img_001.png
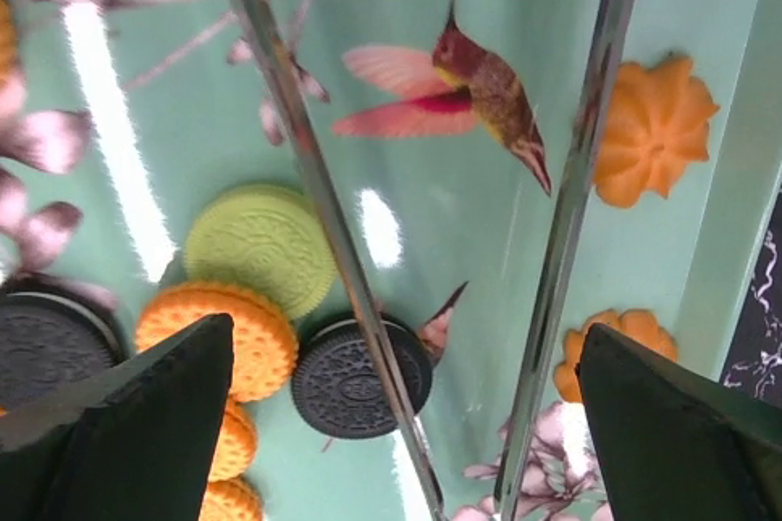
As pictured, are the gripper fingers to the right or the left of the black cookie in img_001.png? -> right
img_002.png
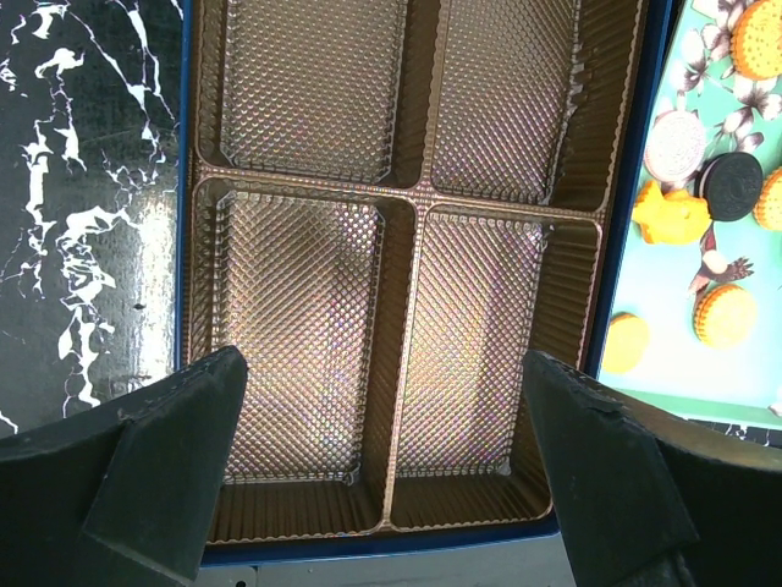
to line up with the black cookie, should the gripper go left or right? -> right
